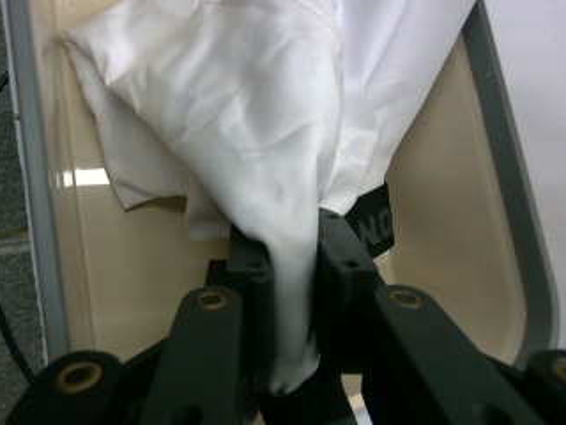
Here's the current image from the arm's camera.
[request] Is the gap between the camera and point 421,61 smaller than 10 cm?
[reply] no
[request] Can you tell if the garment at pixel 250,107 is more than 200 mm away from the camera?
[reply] no
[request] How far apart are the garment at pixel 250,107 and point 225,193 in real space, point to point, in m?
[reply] 0.036 m
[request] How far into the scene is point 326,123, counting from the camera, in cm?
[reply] 11.8 cm
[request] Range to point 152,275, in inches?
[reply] 6.9 in
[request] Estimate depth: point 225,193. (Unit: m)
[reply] 0.094 m
